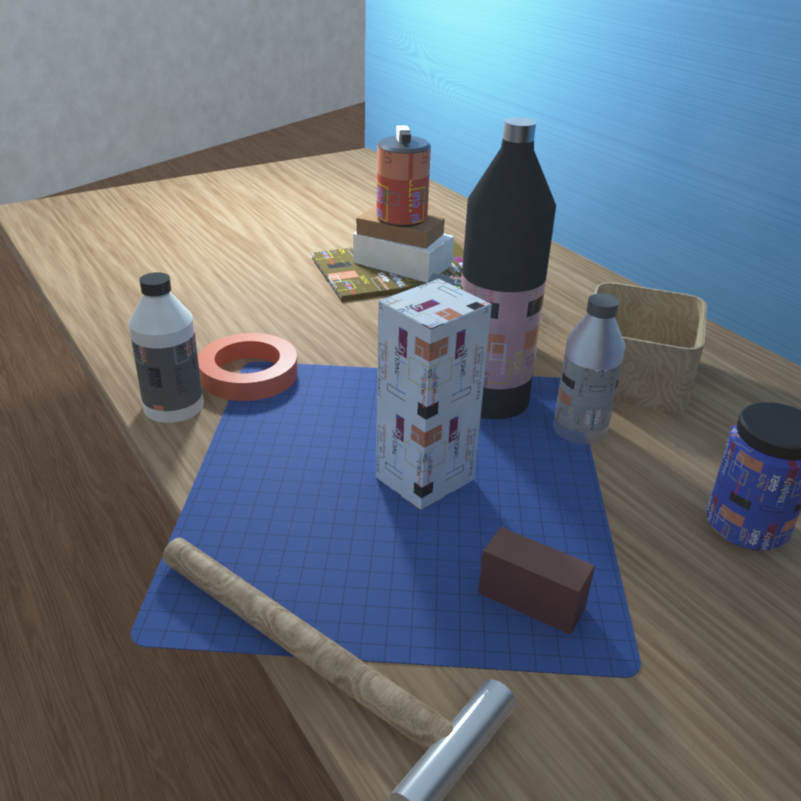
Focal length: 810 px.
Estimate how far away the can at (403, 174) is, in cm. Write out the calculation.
True size ≈ 11.2 cm
Endpoints: (402, 226), (404, 144)
Size in the image = √((404 − 402)² + (226 − 144)²) = 82 px
Distance = focal length × true size ÷ size in the image = 810 × 11.2 ÷ 82 = 110.6 cm
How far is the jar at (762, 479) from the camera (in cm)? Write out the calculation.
True size ≈ 13.2 cm
Endpoints: (742, 546), (786, 404)
Size in the image = √((786 − 742)² + (546 − 404)²) = 149 px
Distance = focal length × true size ÷ size in the image = 810 × 13.2 ÷ 149 = 71.8 cm
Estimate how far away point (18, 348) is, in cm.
219.0
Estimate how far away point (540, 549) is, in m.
0.66
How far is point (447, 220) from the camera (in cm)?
140.4
